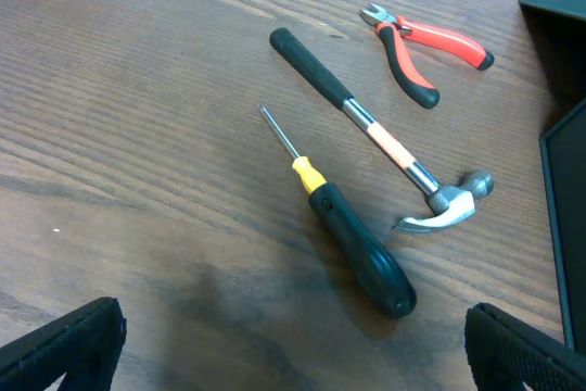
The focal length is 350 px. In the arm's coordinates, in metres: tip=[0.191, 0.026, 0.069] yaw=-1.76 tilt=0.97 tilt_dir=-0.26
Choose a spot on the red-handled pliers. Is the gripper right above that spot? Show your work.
Red-handled pliers: pixel (394, 27)
Spot straight below the gripper: (276, 350)
Offset right in the picture: about 0.082 m
Offset up in the picture: about 0.226 m
Picture right, in the arm's axes = (cos(yaw), sin(yaw)) = (cos(-1.76), sin(-1.76)) = (-0.188, -0.982)
Picture up, in the arm's axes = (-sin(yaw), cos(yaw)) = (0.982, -0.188)
Move = offset right * picture right + offset up * picture up = 0.082 * (-0.188, -0.982) + 0.226 * (0.982, -0.188) = (0.207, -0.123) m
New position = tip + move = (0.191, 0.026) + (0.207, -0.123) = (0.398, -0.097) m
Distance to move = sqrt(0.207^2 + (-0.123)^2) = 0.241 m
Lined up (within 0.02 m)? 0.241 >= 0.02, so no
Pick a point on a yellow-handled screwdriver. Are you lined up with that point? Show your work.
Yellow-handled screwdriver: pixel (386, 286)
Spot straight below the gripper: (276, 350)
Offset right in the picture: about 0.051 m
Offset up in the picture: about 0.027 m
Picture right, in the arm's axes = (cos(yaw), sin(yaw)) = (cos(-1.76), sin(-1.76)) = (-0.188, -0.982)
Picture up, in the arm's axes = (-sin(yaw), cos(yaw)) = (0.982, -0.188)
Move = offset right * picture right + offset up * picture up = 0.051 * (-0.188, -0.982) + 0.027 * (0.982, -0.188) = (0.017, -0.055) m
New position = tip + move = (0.191, 0.026) + (0.017, -0.055) = (0.208, -0.029) m
Distance to move = sqrt(0.017^2 + (-0.055)^2) = 0.058 m
Lined up (within 0.02 m)? 0.058 >= 0.02, so no
